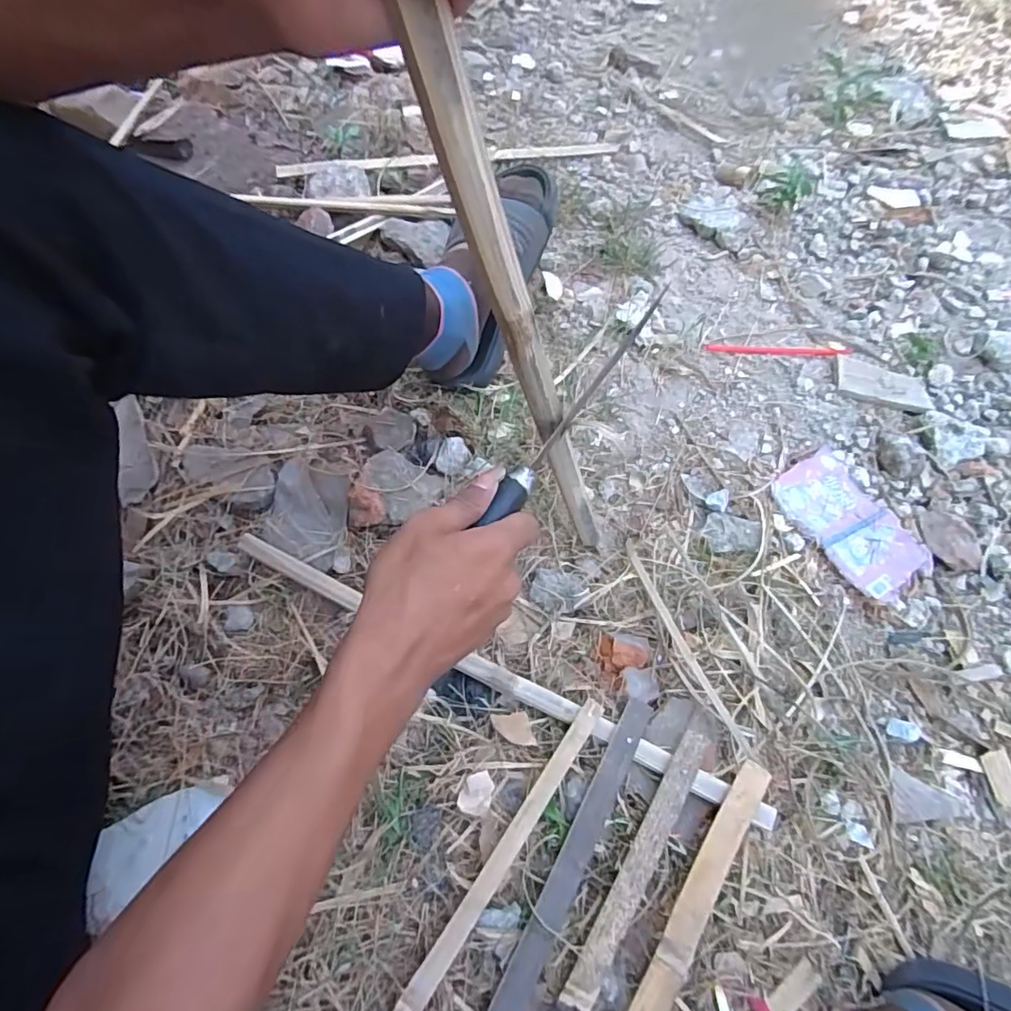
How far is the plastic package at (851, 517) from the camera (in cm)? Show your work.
Endpoints: (792, 466), (908, 585)
Actual size ≈ 17.7 cm
Size in pixels = √((908 - 792)² + (585 - 466)²) = 166 px
Focal length ≈ 540 px
Depth = focal length · actual size / size in pixels = 540 · 17.7 / 166 = 57.6 cm
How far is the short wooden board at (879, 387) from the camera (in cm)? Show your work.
Endpoints: (836, 371), (934, 406)
Actual size ≈ 12.8 cm
Size in pixels = √((934 - 836)² + (406 - 371)²) = 104 px
Depth = focal length · actual size / size in pixels = 540 · 12.8 / 104 = 66.5 cm
